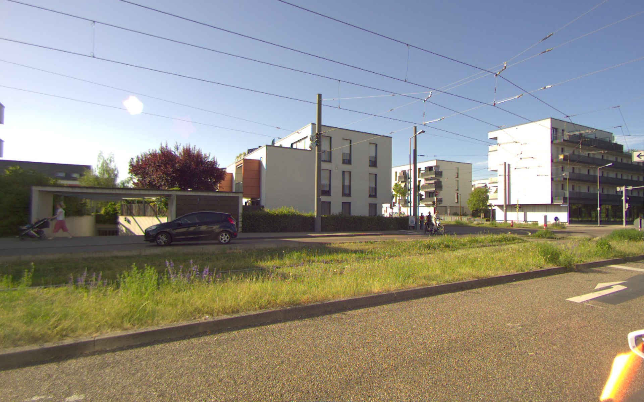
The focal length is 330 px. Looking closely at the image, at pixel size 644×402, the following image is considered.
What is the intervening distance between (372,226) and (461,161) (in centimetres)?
6015

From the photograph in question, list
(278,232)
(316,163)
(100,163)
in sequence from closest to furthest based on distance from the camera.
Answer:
(278,232) → (316,163) → (100,163)

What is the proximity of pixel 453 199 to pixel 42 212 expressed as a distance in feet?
247

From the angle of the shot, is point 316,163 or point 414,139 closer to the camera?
point 316,163

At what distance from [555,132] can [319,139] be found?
48.8 metres

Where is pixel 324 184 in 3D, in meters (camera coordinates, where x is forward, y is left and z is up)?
(30.06, -0.03, 1.70)

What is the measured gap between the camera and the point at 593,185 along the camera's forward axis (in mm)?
59900

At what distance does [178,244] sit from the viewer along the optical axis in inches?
536

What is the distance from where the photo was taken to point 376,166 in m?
33.2

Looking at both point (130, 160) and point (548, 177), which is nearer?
point (130, 160)

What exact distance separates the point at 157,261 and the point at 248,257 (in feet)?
7.91

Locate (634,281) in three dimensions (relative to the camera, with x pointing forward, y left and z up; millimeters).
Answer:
(6870, -6452, -1570)

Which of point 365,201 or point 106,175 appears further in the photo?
point 106,175

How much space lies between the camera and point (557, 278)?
276 inches

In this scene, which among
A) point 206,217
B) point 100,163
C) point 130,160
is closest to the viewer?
point 206,217

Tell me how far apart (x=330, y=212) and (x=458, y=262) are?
58.3 ft

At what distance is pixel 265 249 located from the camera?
12.4 metres

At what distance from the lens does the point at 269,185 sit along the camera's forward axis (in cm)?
2701

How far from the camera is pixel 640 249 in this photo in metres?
11.4

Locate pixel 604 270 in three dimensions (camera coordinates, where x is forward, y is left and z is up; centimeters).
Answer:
(809, -686, -157)

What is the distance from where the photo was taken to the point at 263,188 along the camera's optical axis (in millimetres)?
26747

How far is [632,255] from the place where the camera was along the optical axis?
34.7 feet

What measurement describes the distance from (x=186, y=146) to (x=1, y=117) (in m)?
16.0
